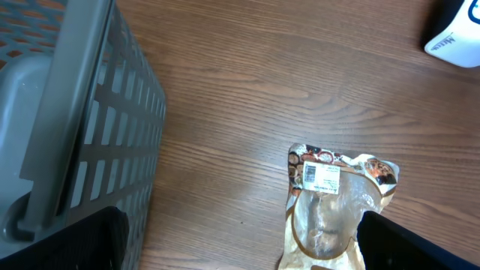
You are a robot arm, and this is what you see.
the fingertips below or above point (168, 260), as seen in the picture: above
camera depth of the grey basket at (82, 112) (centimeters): 10.5
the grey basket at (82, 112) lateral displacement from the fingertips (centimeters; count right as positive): -6.8
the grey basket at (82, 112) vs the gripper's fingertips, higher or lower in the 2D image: higher
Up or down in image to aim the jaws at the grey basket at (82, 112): up
